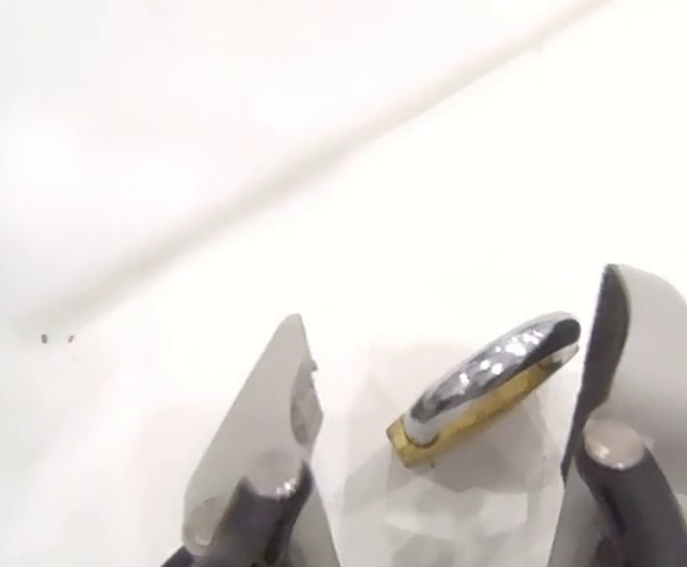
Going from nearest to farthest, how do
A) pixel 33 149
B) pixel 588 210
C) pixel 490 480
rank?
1. pixel 490 480
2. pixel 588 210
3. pixel 33 149

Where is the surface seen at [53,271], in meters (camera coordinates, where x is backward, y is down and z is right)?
(-0.174, -0.003, -0.076)

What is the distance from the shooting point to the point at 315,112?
18.1cm

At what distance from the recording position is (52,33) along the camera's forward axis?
20.1cm

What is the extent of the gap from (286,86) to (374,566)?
136 mm

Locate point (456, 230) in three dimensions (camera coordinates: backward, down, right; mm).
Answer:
(-164, -15, 31)

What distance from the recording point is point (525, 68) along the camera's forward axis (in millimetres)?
179

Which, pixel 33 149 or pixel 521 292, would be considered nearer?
pixel 521 292

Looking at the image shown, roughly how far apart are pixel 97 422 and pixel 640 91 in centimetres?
18.0

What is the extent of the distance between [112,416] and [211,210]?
59 millimetres

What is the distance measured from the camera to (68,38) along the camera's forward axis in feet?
0.655

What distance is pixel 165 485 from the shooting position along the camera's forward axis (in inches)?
5.98

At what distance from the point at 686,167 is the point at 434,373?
3.86 inches

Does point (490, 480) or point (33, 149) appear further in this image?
point (33, 149)

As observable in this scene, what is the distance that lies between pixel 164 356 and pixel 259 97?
0.259 ft

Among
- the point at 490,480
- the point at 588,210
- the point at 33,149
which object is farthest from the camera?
the point at 33,149

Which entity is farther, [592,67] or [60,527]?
[592,67]

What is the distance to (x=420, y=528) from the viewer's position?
140 millimetres

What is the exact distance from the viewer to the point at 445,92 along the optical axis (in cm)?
17.9

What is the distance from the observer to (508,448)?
0.469ft

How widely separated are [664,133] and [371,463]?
0.129 metres

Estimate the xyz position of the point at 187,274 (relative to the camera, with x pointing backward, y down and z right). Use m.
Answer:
(-0.169, -0.002, -0.041)

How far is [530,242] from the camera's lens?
0.527 ft
